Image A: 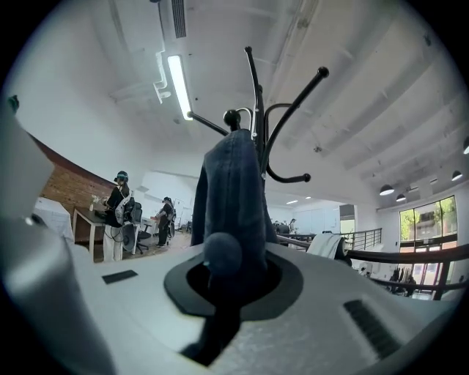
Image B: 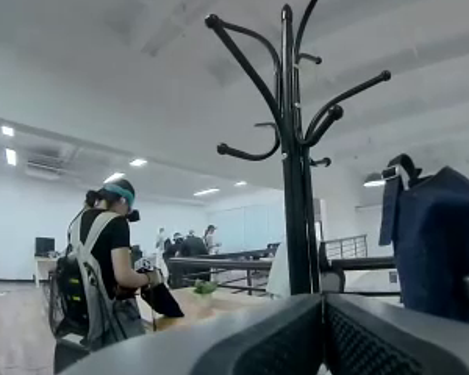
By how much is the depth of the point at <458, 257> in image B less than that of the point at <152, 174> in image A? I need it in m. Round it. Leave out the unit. 2.9
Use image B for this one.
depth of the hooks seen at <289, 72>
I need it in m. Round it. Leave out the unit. 0.4
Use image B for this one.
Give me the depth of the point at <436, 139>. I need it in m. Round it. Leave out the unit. 3.8
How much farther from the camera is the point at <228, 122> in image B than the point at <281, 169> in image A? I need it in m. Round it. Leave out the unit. 0.7
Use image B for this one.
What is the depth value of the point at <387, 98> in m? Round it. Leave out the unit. 3.4
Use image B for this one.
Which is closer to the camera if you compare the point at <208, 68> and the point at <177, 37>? point at <177, 37>
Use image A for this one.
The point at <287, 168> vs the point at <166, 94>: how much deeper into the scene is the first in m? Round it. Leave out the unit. 1.8
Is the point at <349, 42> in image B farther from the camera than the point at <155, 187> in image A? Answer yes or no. No.
